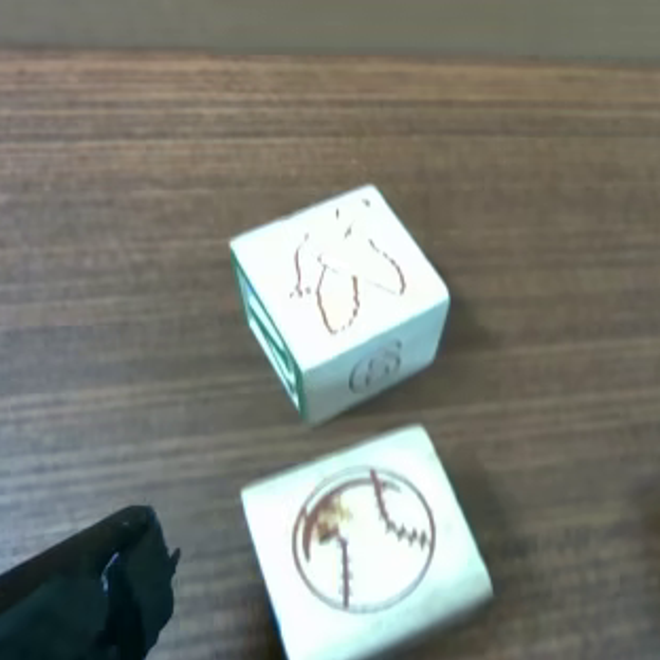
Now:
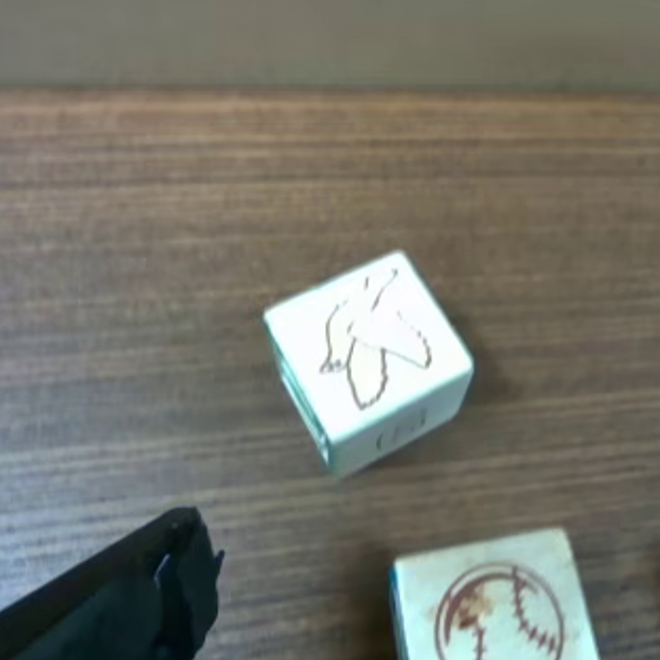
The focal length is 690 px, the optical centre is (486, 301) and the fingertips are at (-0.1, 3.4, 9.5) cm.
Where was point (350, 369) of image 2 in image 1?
[320, 296]
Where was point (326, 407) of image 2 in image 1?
[296, 333]
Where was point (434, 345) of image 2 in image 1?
[408, 273]
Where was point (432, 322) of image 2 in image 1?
[406, 251]
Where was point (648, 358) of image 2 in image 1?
[628, 309]
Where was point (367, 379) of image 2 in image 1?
[338, 307]
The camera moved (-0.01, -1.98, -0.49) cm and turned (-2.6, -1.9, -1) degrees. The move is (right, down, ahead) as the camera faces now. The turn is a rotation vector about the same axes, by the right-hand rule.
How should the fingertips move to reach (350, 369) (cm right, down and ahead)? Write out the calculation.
Same point in image 1: (320, 296)
Lens distortion: small
With the camera's turn undone = (320, 296) rotated by (2.6, 1.9, 1) degrees = (344, 262)
Shift in y = 262 − 369 = -107 px
Pixels from centre = 262 − 301 = -39 px
Depth = (focal length × move down − pixels from centre × move ahead) ÷ shift = (690 × (-1.98) − (-39) × (-0.49)) ÷ (-107) = (-1366.2 − 19.11) ÷ (-107) = -1385.31 ÷ (-107) = 12.9 cm
Right of the camera = (x − centre x) × depth ÷ focal length = (350 − 486) × 12.9 ÷ 690 = -2.5 cm
Down from the camera = (y − centre y) × depth ÷ focal length = (369 − 301) × 12.9 ÷ 690 = 1.3 cm
Offset = (right, down, depth) − fingertips = (-2.5, 1.3, 12.9) − (-0.1, 3.4, 9.5) = (-2.4, -2.1, 3.4) cm
Would the fingertips close on that exact spot? no
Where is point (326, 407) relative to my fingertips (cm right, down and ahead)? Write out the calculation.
Same point in image 1: (296, 333)
Lens distortion: small
With the camera's turn undone = (296, 333) rotated by (2.6, 1.9, 1) degrees = (320, 298)
Shift in y = 298 − 407 = -109 px
Pixels from centre = 298 − 301 = -3 px
Depth = (focal length × move down − pixels from centre × move ahead) ÷ shift = (690 × (-1.98) − (-3) × (-0.49)) ÷ (-109) = (-1366.2 − 1.47) ÷ (-109) = -1367.67 ÷ (-109) = 12.5 cm
Right of the camera = (x − centre x) × depth ÷ focal length = (326 − 486) × 12.5 ÷ 690 = -2.9 cm
Down from the camera = (y − centre y) × depth ÷ focal length = (407 − 301) × 12.5 ÷ 690 = 1.9 cm
Offset = (right, down, depth) − fingertips = (-2.9, 1.9, 12.5) − (-0.1, 3.4, 9.5) = (-2.8, -1.5, 3.0) cm
Would the fingertips close on that exact spot? no
